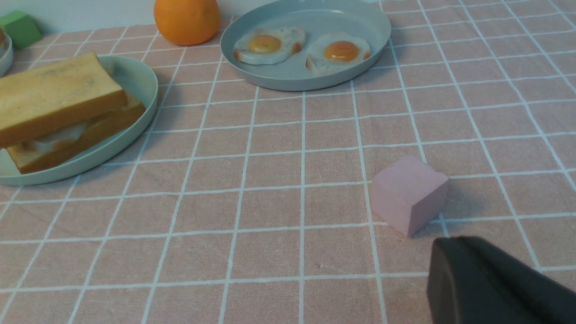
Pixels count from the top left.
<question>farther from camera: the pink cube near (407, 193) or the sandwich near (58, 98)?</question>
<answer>the sandwich</answer>
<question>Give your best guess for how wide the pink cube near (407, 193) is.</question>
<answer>roughly 0.047 m</answer>
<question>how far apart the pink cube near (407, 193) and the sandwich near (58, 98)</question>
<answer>roughly 0.302 m</answer>
